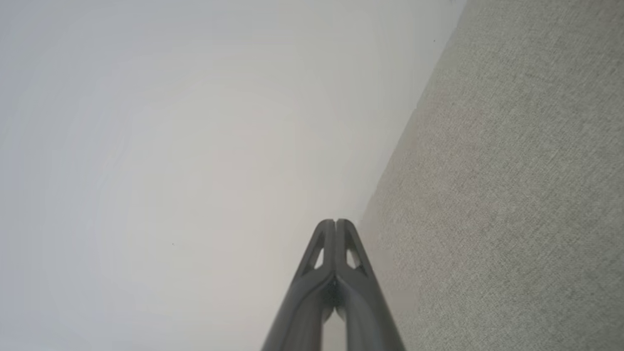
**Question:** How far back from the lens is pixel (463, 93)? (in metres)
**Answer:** ~0.269 metres.

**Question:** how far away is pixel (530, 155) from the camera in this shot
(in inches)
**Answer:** ~7.0 inches.

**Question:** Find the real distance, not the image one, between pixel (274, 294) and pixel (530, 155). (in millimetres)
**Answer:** ~719 millimetres.

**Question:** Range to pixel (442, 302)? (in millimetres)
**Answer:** ~225 millimetres.

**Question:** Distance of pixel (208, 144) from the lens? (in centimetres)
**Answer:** ~57.5 centimetres.

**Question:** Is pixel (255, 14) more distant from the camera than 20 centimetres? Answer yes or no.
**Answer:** Yes.

